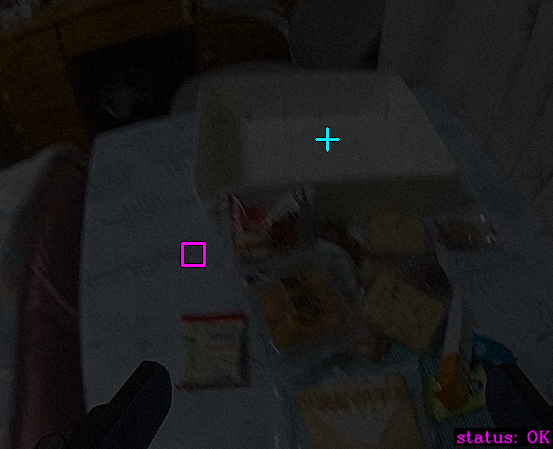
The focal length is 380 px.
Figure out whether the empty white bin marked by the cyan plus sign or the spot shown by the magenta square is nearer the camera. spot shown by the magenta square
